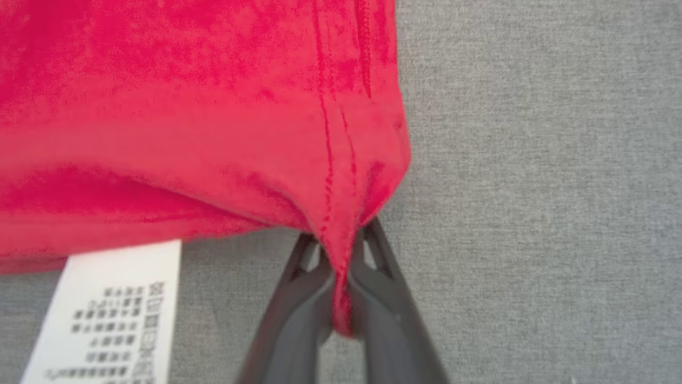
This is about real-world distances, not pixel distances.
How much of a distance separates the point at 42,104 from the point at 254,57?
0.09 meters

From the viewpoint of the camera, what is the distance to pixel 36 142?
0.525 ft

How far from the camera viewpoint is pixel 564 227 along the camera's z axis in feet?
0.55

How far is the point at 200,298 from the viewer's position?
0.17 meters

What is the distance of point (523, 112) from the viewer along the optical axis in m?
0.17

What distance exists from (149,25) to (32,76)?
0.05 metres

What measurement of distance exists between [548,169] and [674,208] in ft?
0.17

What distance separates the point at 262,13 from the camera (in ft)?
0.57

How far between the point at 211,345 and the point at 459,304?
97 mm

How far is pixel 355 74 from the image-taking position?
165 mm

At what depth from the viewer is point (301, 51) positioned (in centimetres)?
16.9

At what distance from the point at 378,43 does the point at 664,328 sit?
154 millimetres

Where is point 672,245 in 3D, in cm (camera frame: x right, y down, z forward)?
(12.7, 2.0, 16.7)

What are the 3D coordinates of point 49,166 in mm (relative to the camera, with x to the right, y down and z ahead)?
(-107, -9, 153)

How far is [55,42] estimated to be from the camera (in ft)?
0.57

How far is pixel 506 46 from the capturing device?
6.87 inches

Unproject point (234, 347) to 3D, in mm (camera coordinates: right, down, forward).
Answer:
(-42, 61, 168)

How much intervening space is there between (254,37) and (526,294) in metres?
0.15
